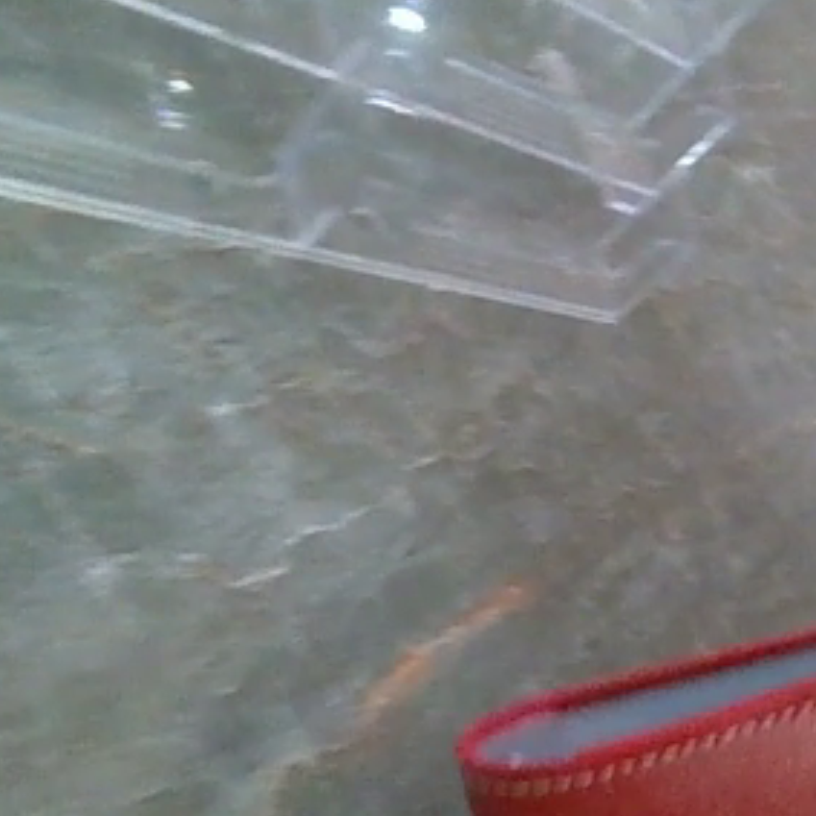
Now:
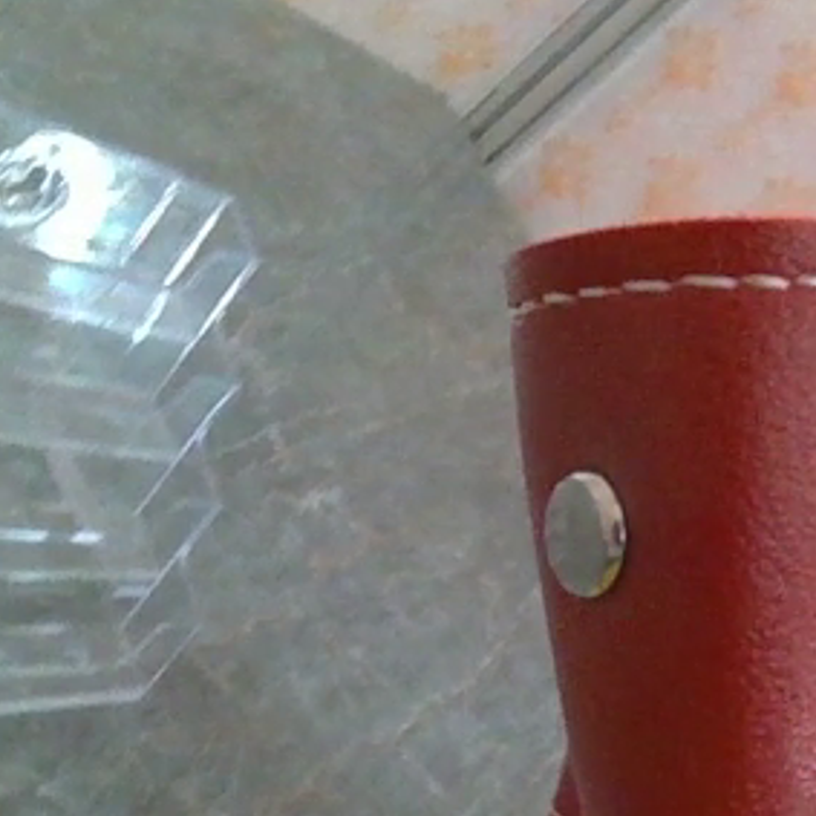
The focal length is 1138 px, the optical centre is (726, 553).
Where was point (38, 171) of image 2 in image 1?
out of view
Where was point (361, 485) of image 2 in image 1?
[789, 171]
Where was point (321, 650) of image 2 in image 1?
[755, 324]
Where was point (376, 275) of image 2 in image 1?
out of view
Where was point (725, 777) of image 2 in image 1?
moved
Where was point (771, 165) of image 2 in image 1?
out of view
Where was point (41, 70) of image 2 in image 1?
out of view
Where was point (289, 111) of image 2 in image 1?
out of view
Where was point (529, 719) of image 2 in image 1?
out of view
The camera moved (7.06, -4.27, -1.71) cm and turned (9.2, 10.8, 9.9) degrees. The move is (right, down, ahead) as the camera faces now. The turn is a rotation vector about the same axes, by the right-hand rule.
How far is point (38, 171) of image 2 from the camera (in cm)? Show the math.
In image 1: out of view, so can't triangulate
Estimated depth ≈ 26.2 cm
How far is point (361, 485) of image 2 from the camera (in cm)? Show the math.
In image 1: (789, 171)
Lens distortion: small
Without the rotation = (789, 171) rotated by (-9.2, -10.8, -9.9) degrees = (526, 375)
Parallax in x = 526 - 361 = 165 px
Pixels from centre = 526 - 726 = -200 px
Depth = (focal length * move right - pixels from centre * move ahead) / parallax = (1138 * 7.06 - (-200) * (-1.71)) / 165 = (8034.28 - 342) / 165 = 7692.28 / 165 = 46.6 cm
